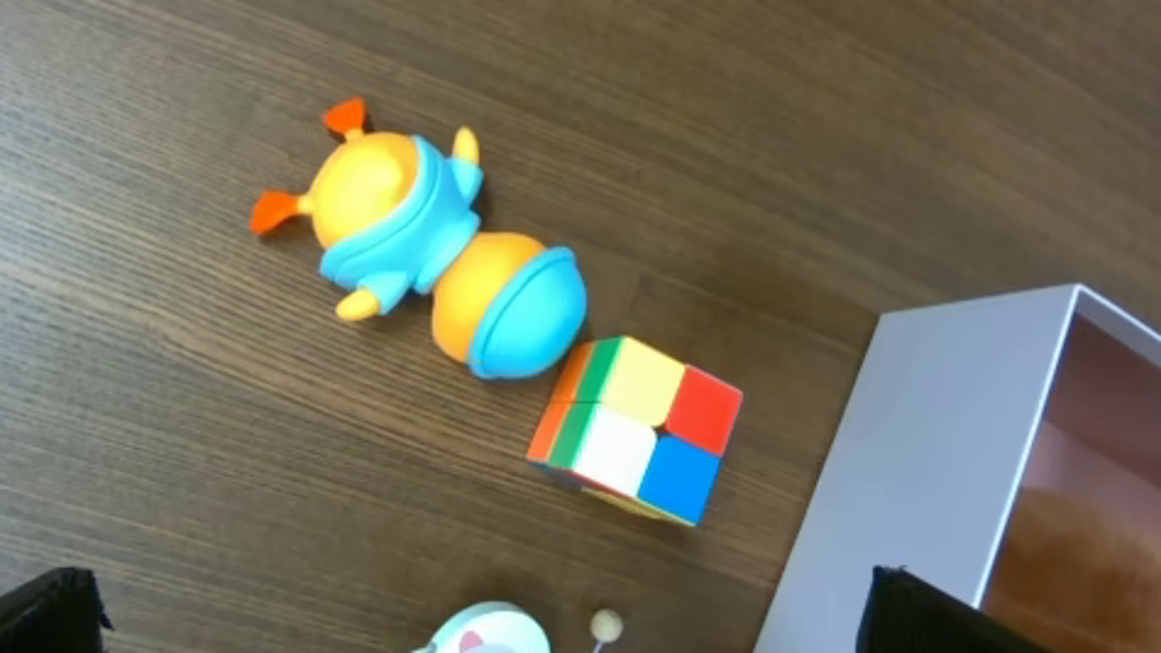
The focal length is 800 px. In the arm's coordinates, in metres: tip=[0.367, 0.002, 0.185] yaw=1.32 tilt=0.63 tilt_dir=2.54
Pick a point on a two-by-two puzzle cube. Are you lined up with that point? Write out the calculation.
Two-by-two puzzle cube: pixel (639, 419)
Going straight down, the gripper lands at: (345, 487)
Gap right in the image ≈ 0.093 m
Gap up in the image ≈ 0.025 m
Image right, in the arm's axes = (cos(yaw), sin(yaw)) = (cos(1.32), sin(1.32)) = (0.248, 0.969)
Image up, in the arm's axes = (-sin(yaw), cos(yaw)) = (-0.969, 0.248)
Move = gap right × image right + gap up × image up = 0.093 × (0.248, 0.969) + 0.025 × (-0.969, 0.248) = (-0.001, 0.096) m
New position = tip + move = (0.367, 0.002) + (-0.001, 0.096) = (0.366, 0.098) m
Length of the move = √((-0.001)² + 0.096²) = 0.096 m
Lined up (within 0.02 m)? 0.096 ≥ 0.02, so no
